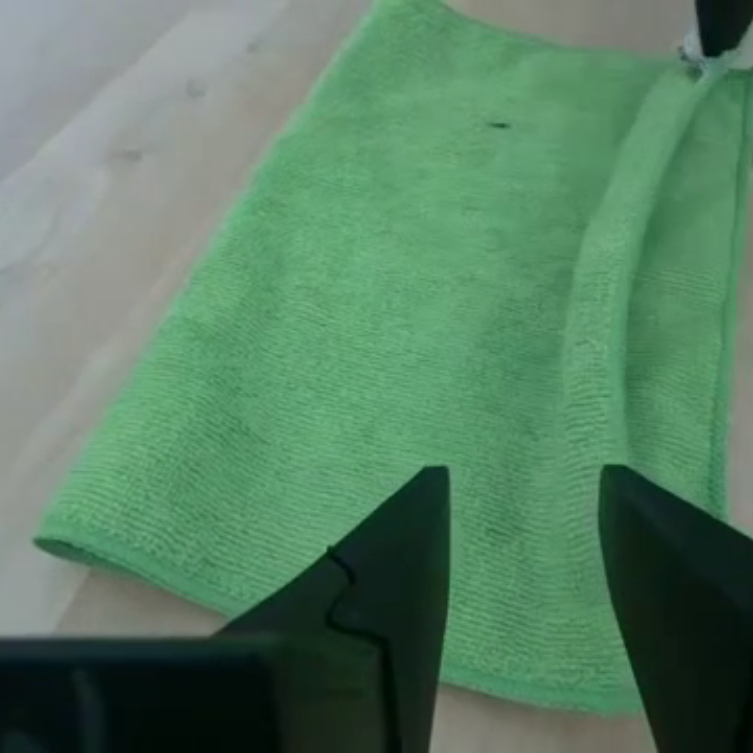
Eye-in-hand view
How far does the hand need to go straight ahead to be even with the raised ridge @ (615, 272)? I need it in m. 0.150 m from the fingertips.
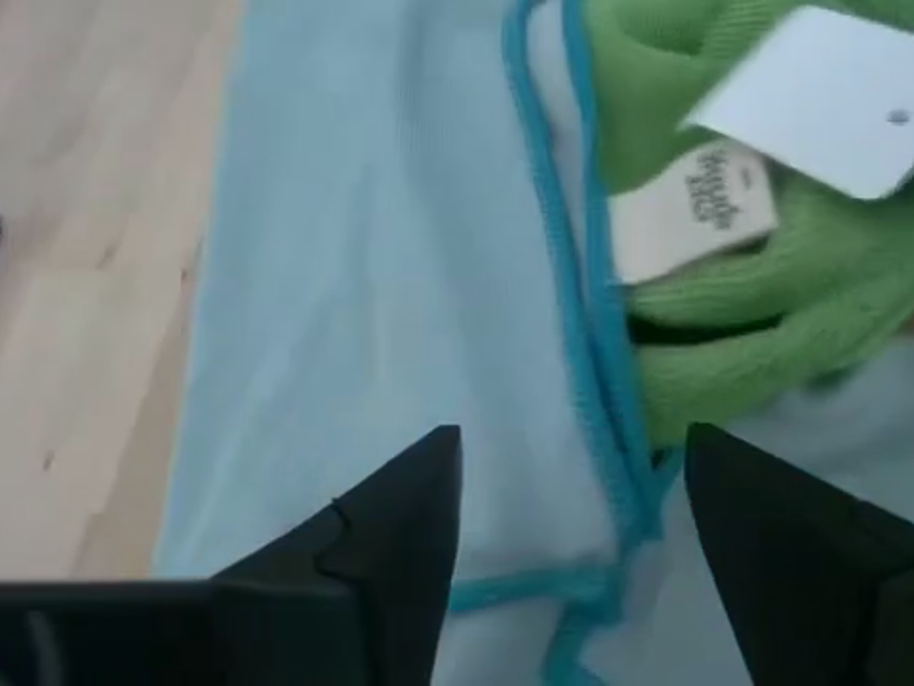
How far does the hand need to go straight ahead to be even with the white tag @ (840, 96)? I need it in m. 0.043 m from the fingertips.
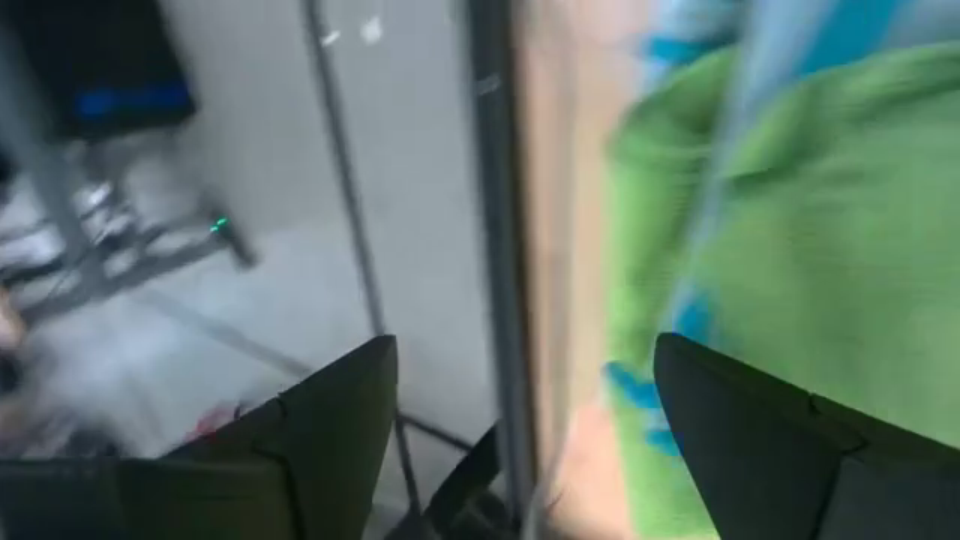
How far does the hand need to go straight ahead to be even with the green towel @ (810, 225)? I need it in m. 0.027 m from the fingertips.
